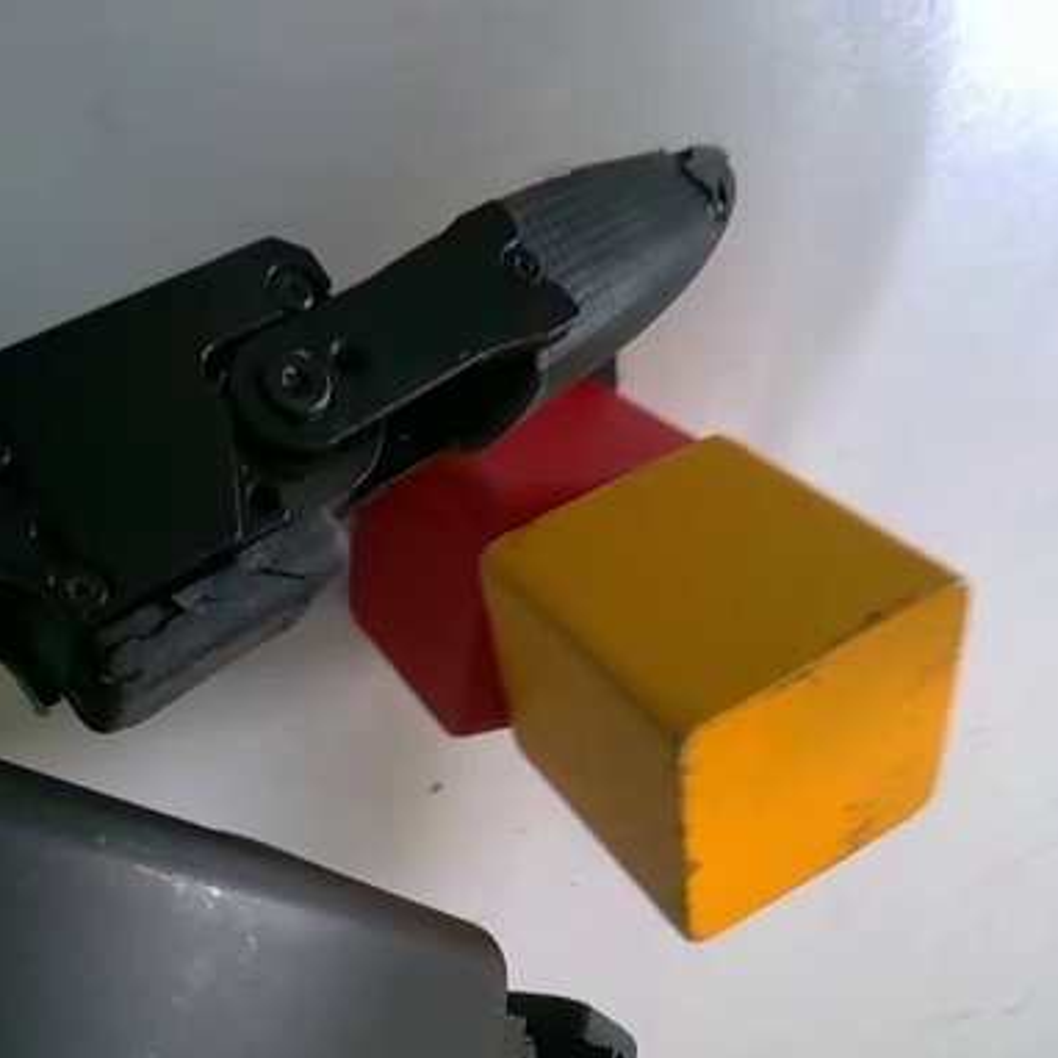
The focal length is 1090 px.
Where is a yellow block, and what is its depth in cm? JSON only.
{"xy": [727, 677], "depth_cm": 13.2}
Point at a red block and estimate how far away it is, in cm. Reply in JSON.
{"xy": [438, 571], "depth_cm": 17.7}
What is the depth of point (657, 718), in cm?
13.2
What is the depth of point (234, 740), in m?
0.225
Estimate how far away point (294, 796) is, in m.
0.242
